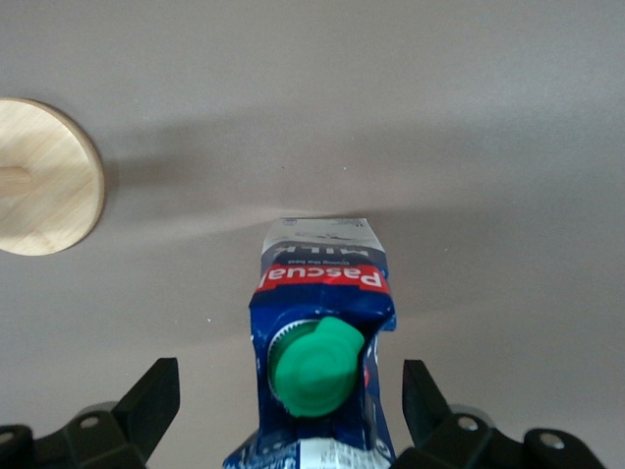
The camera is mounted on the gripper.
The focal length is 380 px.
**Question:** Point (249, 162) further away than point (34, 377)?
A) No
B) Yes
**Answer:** A

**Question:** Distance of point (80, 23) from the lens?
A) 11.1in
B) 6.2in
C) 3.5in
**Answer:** A

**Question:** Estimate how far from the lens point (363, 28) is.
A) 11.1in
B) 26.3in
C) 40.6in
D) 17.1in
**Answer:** A

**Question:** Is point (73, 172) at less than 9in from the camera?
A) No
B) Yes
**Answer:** A

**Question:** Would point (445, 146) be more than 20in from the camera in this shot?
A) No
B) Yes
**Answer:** A

